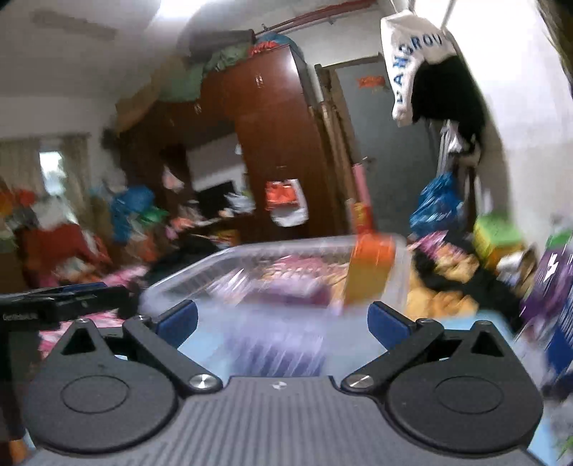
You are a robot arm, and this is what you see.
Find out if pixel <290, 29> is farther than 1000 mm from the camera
Yep

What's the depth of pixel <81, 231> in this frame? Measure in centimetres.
262.8 cm

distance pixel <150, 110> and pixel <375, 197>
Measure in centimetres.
292.1 cm

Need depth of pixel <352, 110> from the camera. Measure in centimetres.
238.9 cm

